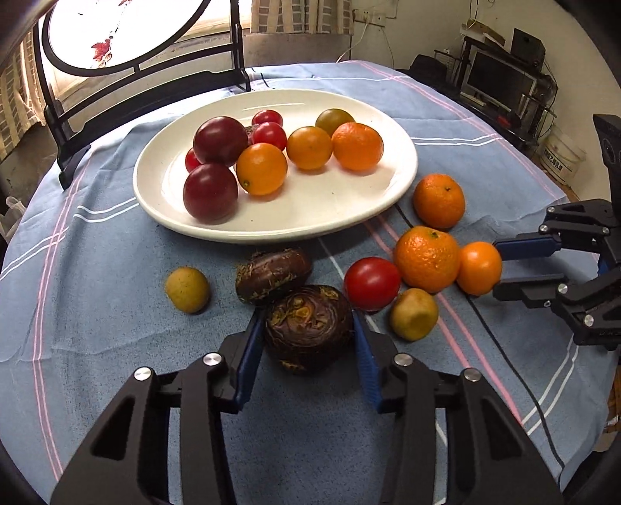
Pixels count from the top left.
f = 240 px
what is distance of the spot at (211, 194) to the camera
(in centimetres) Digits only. 13.6
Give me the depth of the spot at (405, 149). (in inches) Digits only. 7.2
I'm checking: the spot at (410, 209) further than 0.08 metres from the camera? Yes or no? Yes
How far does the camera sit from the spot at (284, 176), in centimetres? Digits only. 16.4
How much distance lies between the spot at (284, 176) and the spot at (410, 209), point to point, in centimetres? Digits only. 10.3
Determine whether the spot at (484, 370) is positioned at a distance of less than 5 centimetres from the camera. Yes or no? No
